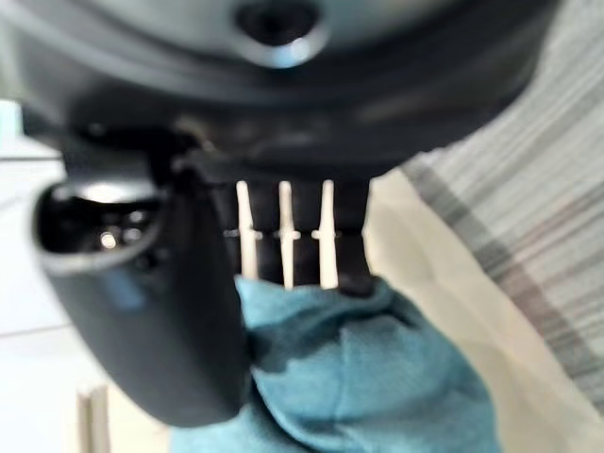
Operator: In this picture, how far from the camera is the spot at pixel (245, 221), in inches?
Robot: About 5.3 inches.
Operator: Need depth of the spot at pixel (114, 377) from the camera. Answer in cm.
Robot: About 6.3 centimetres.
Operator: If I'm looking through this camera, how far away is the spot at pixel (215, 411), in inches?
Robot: About 3.0 inches.
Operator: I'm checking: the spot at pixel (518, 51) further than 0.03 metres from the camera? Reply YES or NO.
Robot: YES.
